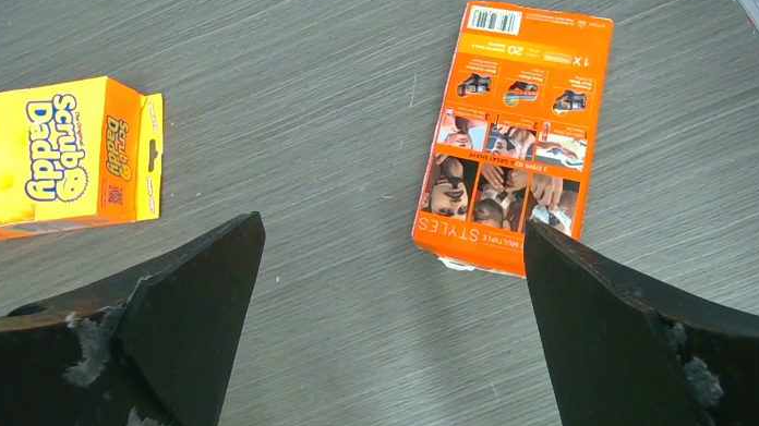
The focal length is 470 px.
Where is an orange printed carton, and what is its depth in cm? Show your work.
Location: (510, 154)
Edges: (491, 271), (531, 9)
Span in pixels = sqrt((531 - 491)**2 + (271 - 9)**2) = 265 px
True span ~ 18.0 cm
Distance from the camera = focal length * true span / span in pixels = 470 * 18.0 / 265 = 31.9 cm
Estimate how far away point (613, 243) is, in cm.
30.7
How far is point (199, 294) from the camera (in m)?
0.10
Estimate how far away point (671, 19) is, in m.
0.34
